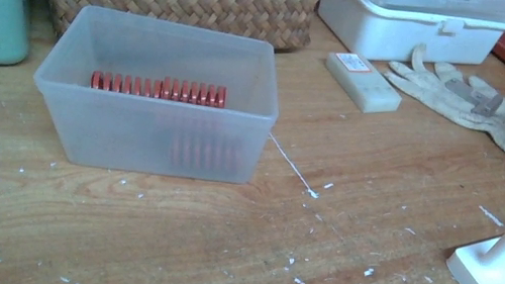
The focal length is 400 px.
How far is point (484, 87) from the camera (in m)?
0.550
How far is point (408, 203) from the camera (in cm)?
34.6
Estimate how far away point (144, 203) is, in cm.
27.1
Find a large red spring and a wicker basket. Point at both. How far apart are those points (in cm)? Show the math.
Large red spring: at (194, 93), depth ≈ 32.3 cm
Wicker basket: at (266, 7), depth ≈ 40.8 cm
Offset across the image ≈ 12.1 cm
Depth offset = 40.8 − 32.3 = 8.5 cm
Straight-line distance = √(offset across the image² + depth offset²) = √(12.1² + 8.5²) = 14.8 cm
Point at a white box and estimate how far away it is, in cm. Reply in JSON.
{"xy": [383, 34], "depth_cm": 49.7}
